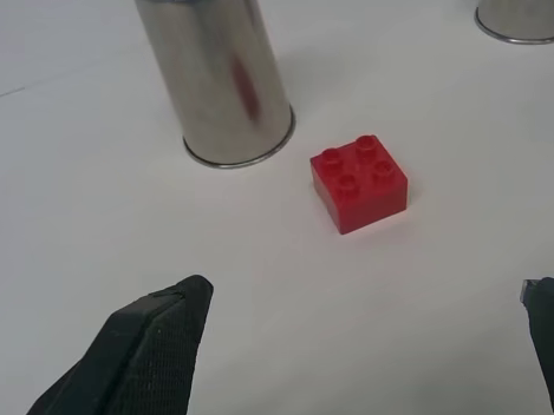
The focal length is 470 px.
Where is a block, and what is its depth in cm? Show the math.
Position in the image: (359, 182)
Opposite edges: (321, 197), (398, 166)
Size in pixels = sqrt((398 - 321)^2 + (197 - 166)^2) = 83 px
Actual size: about 3.4 cm
Distance = focal length * actual size / size in pixels = 470 * 3.4 / 83 = 19.3 cm
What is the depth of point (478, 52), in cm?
25.5
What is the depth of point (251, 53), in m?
0.19
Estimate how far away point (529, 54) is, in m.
0.25
